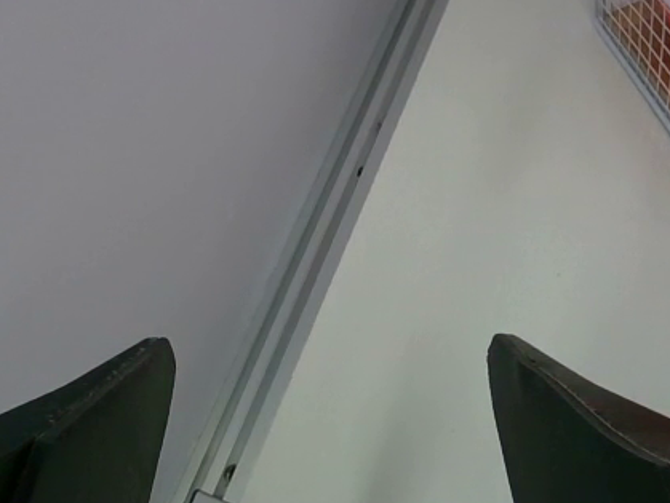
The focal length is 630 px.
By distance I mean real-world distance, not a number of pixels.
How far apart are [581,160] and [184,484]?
0.319 meters

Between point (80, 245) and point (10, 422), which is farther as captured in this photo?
point (80, 245)

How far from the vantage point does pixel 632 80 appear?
0.400 metres

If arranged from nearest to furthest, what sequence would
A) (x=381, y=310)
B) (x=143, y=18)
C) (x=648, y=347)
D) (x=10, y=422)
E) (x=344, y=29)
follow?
(x=10, y=422), (x=648, y=347), (x=143, y=18), (x=381, y=310), (x=344, y=29)

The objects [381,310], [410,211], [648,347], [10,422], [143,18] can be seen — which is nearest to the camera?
[10,422]

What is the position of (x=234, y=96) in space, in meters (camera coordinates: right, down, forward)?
(-0.065, -0.100, 0.407)

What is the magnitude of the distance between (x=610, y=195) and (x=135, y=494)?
326mm

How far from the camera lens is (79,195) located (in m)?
0.316

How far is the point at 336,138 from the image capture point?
50.6 cm

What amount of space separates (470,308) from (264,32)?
9.02 inches

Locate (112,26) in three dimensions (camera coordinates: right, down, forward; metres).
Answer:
(-0.114, -0.116, 0.321)

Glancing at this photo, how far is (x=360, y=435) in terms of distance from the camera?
34.5 centimetres

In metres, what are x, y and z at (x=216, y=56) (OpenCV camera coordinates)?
(-0.073, -0.121, 0.389)

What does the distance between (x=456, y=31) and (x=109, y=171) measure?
29.4 centimetres

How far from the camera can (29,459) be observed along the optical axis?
80 mm

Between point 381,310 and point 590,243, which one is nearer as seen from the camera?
point 590,243

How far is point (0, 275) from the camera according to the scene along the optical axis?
28.6cm

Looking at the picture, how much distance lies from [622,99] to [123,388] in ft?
1.238

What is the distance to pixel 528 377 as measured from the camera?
0.118 metres

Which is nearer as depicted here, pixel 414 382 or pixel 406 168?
pixel 414 382

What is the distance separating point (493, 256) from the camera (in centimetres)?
37.2

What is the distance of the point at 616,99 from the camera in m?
0.397
